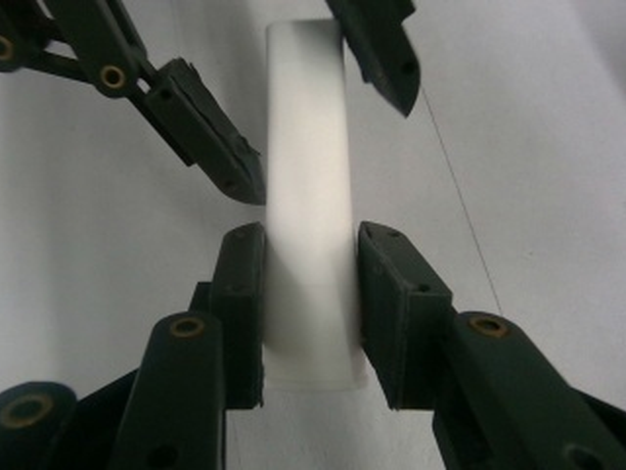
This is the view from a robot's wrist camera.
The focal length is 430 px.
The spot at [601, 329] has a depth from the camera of 14.3cm.
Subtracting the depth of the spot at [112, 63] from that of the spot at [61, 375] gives 4.8cm.
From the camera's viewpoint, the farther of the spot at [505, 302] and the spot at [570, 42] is the spot at [570, 42].
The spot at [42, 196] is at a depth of 15.4cm.
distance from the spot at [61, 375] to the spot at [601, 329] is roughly 17.7cm
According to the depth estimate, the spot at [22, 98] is 16.6cm from the camera.
